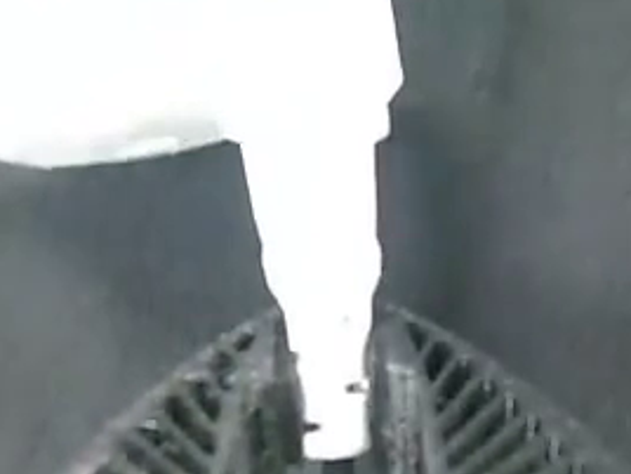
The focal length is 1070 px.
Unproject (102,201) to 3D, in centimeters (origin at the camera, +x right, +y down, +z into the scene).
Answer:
(-3.0, -0.5, 15.4)

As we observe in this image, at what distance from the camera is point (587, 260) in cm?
15.1

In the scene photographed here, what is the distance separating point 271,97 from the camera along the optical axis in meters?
0.119

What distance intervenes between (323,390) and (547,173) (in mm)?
52

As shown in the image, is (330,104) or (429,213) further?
(429,213)

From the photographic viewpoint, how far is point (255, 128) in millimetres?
120

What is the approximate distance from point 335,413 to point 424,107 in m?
0.052

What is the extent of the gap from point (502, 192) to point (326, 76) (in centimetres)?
4.5

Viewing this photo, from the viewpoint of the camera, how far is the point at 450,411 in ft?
0.361

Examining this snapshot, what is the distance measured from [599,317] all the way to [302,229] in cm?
5.2

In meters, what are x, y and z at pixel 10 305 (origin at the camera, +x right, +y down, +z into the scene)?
(-0.042, 0.009, 0.152)

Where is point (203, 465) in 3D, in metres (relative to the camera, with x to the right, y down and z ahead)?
(-0.010, 0.021, 0.103)

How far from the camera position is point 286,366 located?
120 mm

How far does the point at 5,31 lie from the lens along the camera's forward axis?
0.404 ft

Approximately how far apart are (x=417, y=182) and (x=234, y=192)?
2.6 centimetres

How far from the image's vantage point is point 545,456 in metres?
0.102

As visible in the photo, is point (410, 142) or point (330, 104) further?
point (410, 142)

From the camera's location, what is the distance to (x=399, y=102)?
0.510 feet

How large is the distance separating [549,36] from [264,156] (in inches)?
2.27

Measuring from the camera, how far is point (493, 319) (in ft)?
0.493
